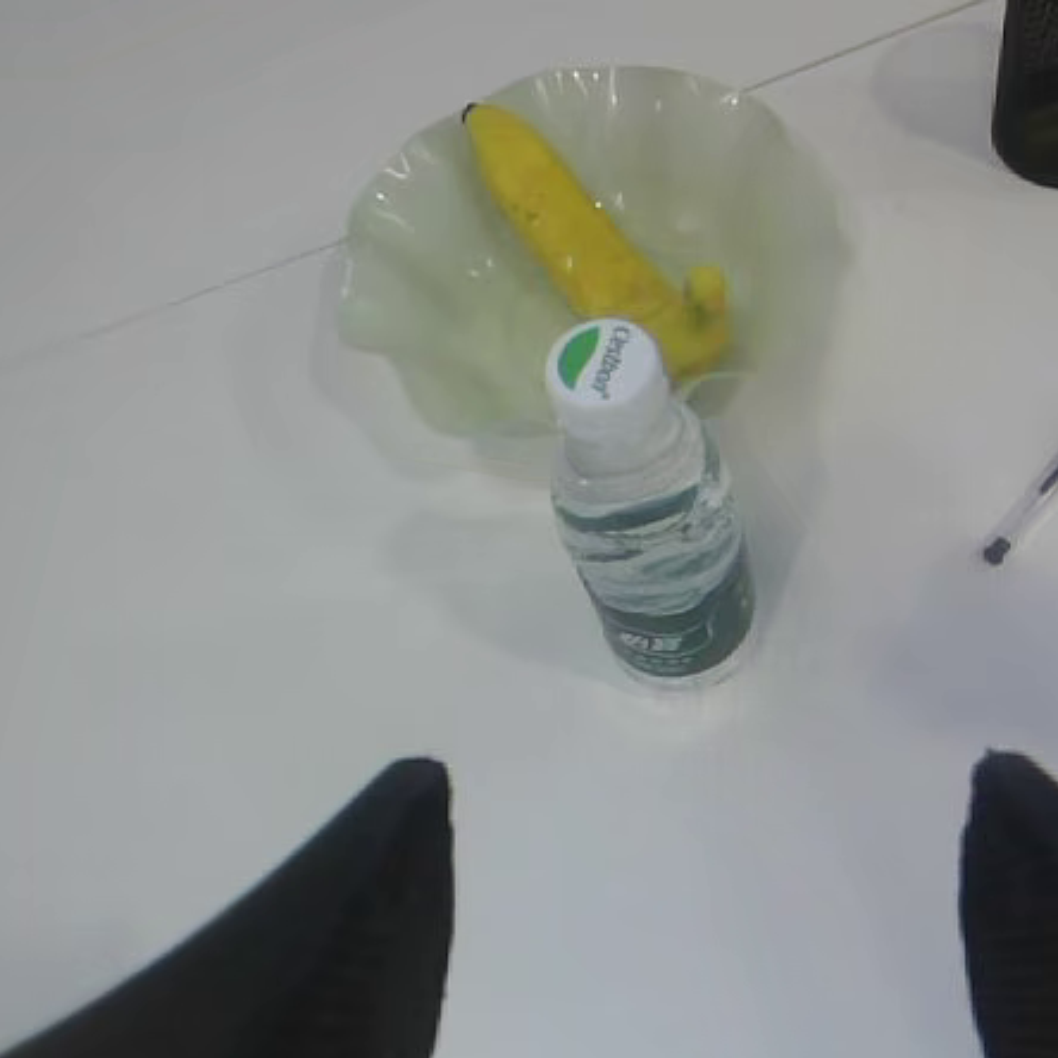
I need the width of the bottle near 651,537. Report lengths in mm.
57 mm
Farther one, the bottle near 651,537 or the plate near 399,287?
The plate
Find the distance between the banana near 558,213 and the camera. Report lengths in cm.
53.1 cm
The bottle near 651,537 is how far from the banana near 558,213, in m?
0.233 m
